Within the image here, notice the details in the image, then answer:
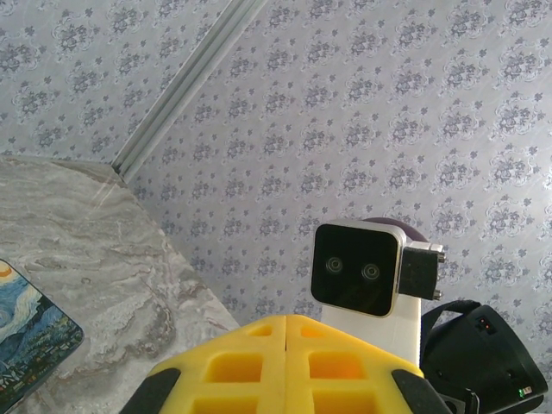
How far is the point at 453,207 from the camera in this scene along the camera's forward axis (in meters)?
0.61

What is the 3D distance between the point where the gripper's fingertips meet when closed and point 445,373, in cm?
16.1

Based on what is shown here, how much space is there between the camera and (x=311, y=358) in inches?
2.71

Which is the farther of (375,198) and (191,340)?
(375,198)

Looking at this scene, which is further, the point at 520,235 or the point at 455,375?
the point at 520,235

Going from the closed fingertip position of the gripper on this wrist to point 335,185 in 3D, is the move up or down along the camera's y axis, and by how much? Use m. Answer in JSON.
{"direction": "up", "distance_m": 0.080}

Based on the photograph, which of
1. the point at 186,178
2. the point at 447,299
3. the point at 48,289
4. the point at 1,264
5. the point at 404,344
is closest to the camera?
the point at 404,344

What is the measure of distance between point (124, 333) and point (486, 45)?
745mm

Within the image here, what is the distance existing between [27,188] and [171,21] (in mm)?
390

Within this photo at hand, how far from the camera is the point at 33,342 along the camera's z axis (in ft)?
1.02

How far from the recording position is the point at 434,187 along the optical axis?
24.28 inches

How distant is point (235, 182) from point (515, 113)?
1.774 feet

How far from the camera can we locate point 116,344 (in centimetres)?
45.6

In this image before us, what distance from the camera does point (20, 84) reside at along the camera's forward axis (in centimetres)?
51.9

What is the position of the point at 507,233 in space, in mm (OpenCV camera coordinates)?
(395, 45, 581)

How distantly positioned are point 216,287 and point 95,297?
0.32m

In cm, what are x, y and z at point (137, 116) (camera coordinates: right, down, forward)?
(-32.0, -20.4, 75.6)

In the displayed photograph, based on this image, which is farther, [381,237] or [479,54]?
[479,54]

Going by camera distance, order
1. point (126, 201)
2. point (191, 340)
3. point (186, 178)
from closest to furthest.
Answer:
point (191, 340)
point (126, 201)
point (186, 178)

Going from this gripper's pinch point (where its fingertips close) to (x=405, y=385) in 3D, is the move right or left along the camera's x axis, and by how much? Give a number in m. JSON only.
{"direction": "right", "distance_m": 0.020}

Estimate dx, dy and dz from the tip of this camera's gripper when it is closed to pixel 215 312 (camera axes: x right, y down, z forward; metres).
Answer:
(-0.127, 0.168, 0.558)

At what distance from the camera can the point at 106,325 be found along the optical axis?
466 mm

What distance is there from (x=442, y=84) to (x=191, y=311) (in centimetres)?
60.9

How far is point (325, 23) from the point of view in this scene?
0.67 m

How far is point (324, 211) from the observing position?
2.248 ft

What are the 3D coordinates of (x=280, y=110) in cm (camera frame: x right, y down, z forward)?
(0.1, -20.2, 70.6)

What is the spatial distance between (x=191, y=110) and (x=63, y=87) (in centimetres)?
26.2
